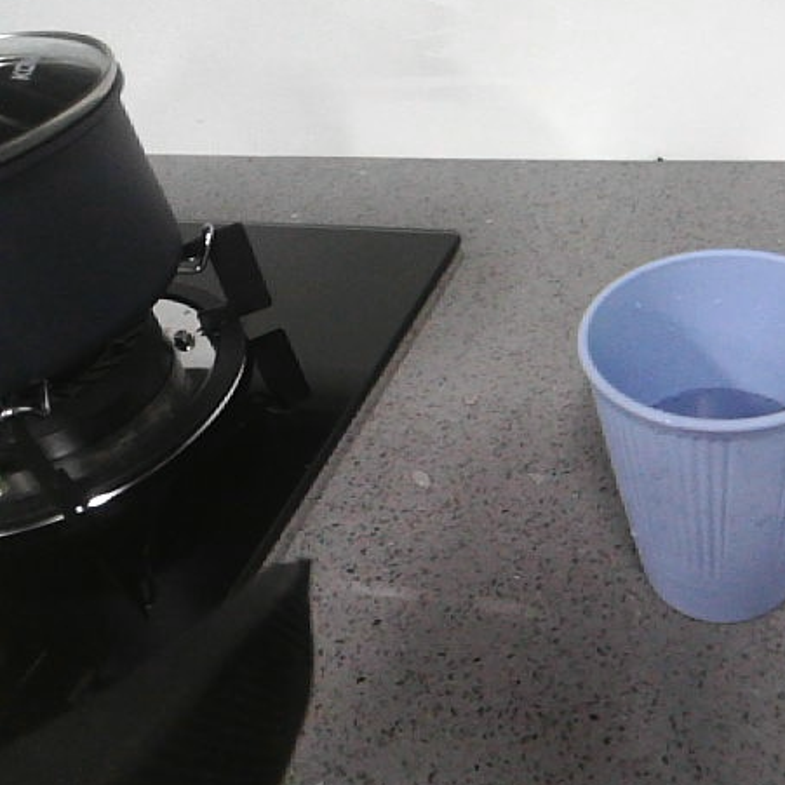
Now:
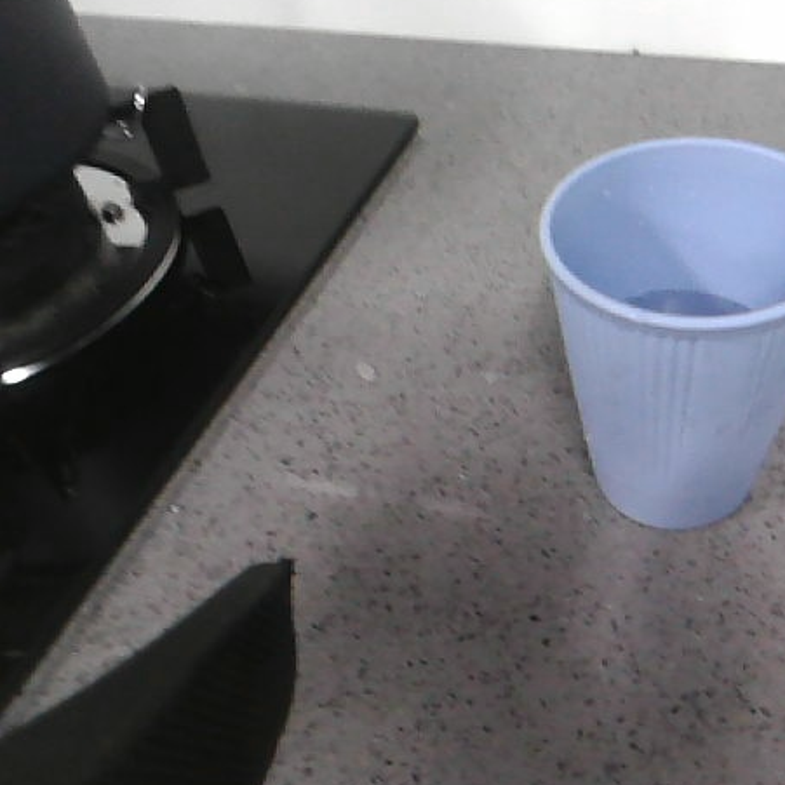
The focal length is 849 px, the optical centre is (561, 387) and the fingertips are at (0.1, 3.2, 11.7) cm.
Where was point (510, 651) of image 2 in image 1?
[572, 751]
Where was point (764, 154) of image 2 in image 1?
[783, 261]
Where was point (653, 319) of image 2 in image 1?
[686, 423]
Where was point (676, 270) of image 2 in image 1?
[709, 370]
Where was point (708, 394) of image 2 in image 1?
[744, 491]
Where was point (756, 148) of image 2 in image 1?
[774, 256]
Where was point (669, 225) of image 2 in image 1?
[699, 329]
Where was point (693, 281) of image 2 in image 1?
[726, 379]
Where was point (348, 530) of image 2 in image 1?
[412, 634]
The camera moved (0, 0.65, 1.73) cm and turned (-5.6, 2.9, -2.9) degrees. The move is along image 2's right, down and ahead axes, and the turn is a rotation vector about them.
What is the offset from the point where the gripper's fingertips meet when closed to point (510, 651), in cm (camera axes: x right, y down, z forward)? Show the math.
Same point in image 1: (572, 751)
Lens distortion: small
Without the rotation = (572, 751) rotated by (5.6, -2.9, 2.9) degrees = (514, 656)
Disparity in y = 656 − 651 = 5 px, too small to triangulate
Depth ≈ 25.9 cm
Right of the camera = (x − centre x) × depth / focal length = (510 − 561) × 25.9 / 849 = -1.6 cm
Down from the camera = (y − centre y) × depth / focal length = (651 − 387) × 25.9 / 849 = 8.1 cm
From the fingertips = (right, down, depth) − fingertips = (-1.6, 8.1, 25.9) − (0.1, 3.2, 11.7) = (-1.7, 4.9, 14.2) cm
If I closed now, would that point be between the fingertips? no
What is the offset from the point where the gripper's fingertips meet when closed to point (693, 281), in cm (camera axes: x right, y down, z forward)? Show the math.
Same point in image 1: (726, 379)
Lens distortion: small, but there's too little parallax to triangulate reliably
Depth ≈ 28.0 cm
Right of the camera = (x − centre x) × depth / focal length = (693 − 561) × 28.0 / 849 = 4.4 cm
Down from the camera = (y − centre y) × depth / focal length = (281 − 387) × 28.0 / 849 = -3.5 cm
From the fingertips = (right, down, depth) − fingertips = (4.4, -3.5, 28.0) − (0.1, 3.2, 11.7) = (4.3, -6.7, 16.3) cm
If I closed now, would that point be between the fingertips? no
